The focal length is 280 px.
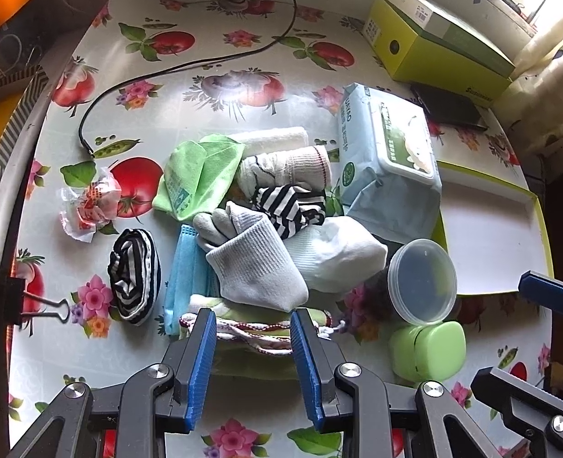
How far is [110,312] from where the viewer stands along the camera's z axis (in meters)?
0.207

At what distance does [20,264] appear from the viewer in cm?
19.7

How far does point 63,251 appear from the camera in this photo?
0.702 feet

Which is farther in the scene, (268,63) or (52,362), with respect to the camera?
(268,63)

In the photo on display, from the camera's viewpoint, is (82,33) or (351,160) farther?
(82,33)

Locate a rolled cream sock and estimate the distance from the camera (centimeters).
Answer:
(294, 163), 23.0 centimeters

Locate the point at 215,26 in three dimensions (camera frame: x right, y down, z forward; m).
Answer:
(-0.096, -0.331, 0.363)

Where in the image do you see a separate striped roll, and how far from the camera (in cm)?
[136,277], 19.6 cm

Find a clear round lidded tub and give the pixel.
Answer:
[422, 282]

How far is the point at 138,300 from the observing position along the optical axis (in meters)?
0.198

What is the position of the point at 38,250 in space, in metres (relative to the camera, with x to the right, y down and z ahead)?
(-0.247, 0.018, 0.207)

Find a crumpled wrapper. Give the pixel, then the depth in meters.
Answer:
[90,209], 0.213 meters

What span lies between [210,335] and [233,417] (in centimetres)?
15.0

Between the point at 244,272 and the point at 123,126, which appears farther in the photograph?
the point at 123,126

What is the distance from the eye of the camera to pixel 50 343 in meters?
0.182

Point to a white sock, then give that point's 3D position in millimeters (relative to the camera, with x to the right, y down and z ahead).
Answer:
(344, 254), at (47, 19, 206)

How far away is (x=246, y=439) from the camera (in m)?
0.192

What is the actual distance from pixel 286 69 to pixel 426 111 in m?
0.222

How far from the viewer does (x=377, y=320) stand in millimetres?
249

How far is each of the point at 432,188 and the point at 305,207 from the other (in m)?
0.126

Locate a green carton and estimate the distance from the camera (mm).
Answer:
[436, 39], 299 mm

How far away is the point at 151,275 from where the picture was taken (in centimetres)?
20.1

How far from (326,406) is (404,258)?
0.166 m
